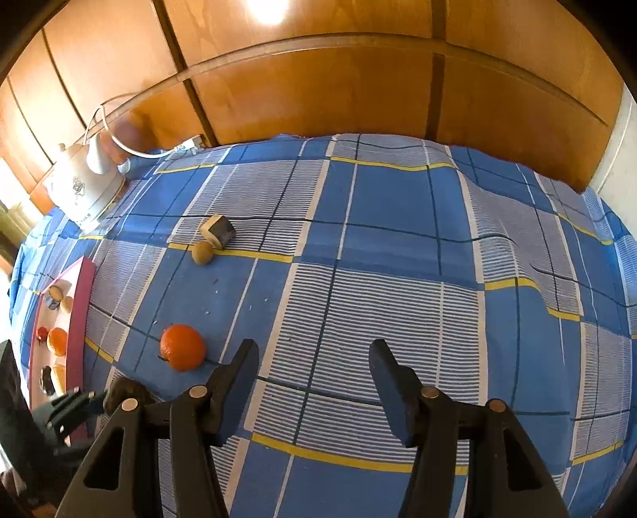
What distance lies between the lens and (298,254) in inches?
8.98

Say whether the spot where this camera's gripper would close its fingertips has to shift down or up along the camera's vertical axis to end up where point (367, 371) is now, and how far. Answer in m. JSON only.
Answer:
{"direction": "down", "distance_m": 0.033}

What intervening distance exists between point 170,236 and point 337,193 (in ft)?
0.70

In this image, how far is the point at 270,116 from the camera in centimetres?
33.6

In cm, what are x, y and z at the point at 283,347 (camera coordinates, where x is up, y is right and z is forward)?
(-5.4, -2.4, 18.7)

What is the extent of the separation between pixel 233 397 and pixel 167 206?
1.087ft

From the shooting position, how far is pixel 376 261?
0.21m

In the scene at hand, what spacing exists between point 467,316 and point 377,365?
0.13m

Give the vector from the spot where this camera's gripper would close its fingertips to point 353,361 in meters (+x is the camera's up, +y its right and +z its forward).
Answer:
(-0.025, 0.029, 0.045)

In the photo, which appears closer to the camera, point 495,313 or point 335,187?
point 495,313

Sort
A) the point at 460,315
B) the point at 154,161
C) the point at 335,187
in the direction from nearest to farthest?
1. the point at 460,315
2. the point at 335,187
3. the point at 154,161

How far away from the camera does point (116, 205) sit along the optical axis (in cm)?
35.2

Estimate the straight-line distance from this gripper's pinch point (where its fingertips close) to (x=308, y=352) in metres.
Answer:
0.06

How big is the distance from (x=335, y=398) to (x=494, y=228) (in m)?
0.21

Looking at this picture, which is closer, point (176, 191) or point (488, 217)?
point (488, 217)

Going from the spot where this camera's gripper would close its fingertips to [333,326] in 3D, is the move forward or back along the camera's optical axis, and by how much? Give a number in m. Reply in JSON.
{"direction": "forward", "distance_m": 0.061}

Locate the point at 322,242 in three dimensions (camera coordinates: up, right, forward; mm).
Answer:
(34, 8, 231)

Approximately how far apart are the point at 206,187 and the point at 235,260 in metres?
0.15

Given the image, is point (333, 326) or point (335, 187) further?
point (335, 187)

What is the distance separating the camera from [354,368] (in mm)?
171

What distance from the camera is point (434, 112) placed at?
26.9 cm

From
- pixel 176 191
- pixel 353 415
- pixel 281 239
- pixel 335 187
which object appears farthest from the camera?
pixel 176 191

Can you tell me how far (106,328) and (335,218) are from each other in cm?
30.2

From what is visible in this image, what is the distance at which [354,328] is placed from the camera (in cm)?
18.7

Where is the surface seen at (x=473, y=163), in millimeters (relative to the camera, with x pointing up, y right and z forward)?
(164, 230, 267)

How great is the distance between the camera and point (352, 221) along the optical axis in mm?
238

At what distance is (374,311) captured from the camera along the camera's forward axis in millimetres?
191
